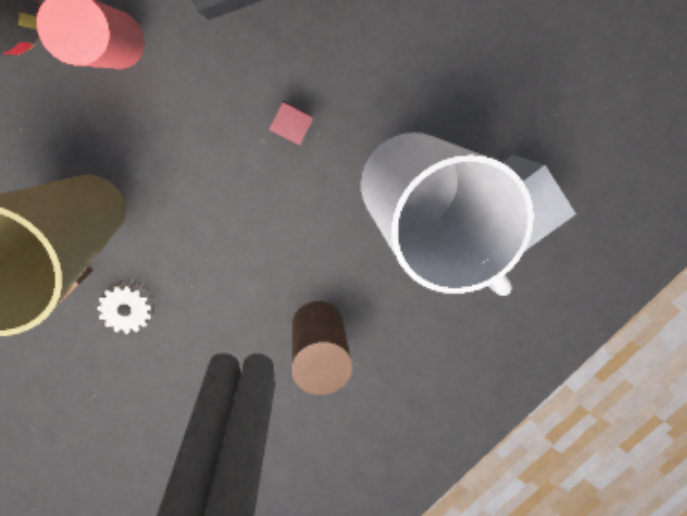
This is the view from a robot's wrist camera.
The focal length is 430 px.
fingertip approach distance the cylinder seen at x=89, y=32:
17 centimeters.
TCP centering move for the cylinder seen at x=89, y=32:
11 centimeters to the left; 6 centimeters up.
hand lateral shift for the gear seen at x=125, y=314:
14 centimeters to the left.
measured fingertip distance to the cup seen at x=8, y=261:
23 centimeters.
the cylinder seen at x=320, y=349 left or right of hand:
Right.
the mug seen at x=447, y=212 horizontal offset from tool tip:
11 centimeters to the right.
